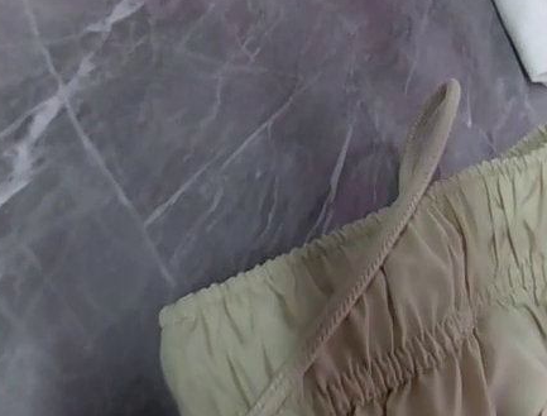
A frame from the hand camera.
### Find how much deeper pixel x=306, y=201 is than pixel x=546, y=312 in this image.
2.9cm

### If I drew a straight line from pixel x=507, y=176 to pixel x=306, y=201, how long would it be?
6.9cm

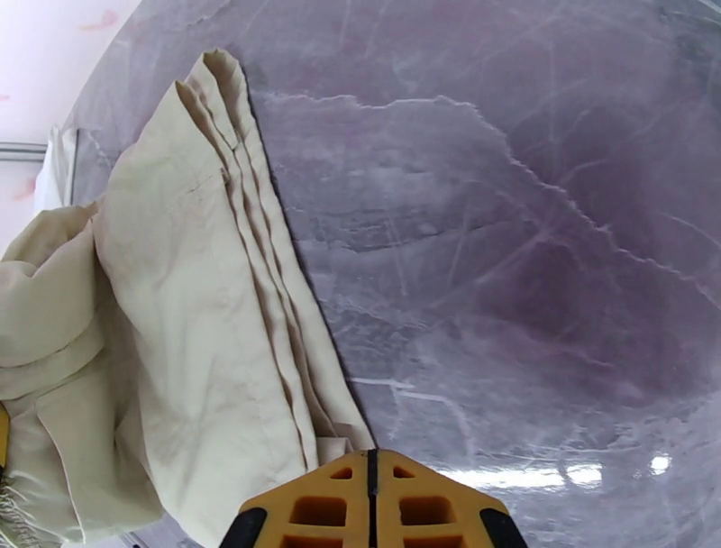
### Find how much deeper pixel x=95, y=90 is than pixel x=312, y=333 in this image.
18.6cm

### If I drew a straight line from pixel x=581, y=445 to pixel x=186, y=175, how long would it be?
21.7cm

